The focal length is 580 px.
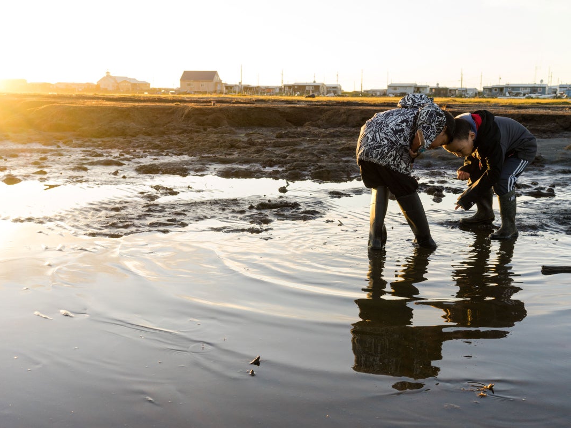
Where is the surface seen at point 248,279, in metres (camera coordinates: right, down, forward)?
(-0.31, 0.55, 4.87)

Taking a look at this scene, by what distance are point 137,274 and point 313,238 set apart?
83.2 inches

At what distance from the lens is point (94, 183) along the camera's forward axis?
10.1 m

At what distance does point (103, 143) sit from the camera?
17272mm

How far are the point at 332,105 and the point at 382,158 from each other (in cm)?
2722

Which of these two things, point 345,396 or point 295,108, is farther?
point 295,108

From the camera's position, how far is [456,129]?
221 inches

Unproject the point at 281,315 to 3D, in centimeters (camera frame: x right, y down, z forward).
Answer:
(-3, 71, 405)

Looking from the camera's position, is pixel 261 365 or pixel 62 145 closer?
pixel 261 365

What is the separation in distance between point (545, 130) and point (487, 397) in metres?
17.7

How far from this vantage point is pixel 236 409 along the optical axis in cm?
276

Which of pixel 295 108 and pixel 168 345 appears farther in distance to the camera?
pixel 295 108

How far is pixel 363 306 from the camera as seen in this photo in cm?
431

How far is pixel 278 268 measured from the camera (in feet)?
17.1

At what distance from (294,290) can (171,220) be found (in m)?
2.90

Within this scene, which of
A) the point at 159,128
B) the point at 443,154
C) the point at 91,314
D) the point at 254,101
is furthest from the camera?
the point at 254,101

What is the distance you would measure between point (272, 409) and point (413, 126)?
11.2 feet

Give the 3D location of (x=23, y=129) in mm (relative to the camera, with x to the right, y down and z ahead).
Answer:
(-9350, -3006, 20775)

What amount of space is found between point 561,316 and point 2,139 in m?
17.3

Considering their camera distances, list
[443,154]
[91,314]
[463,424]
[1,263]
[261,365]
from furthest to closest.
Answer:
[443,154] → [1,263] → [91,314] → [261,365] → [463,424]

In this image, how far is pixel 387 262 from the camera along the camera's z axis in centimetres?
545

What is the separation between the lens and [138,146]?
53.4 ft

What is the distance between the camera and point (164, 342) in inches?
140
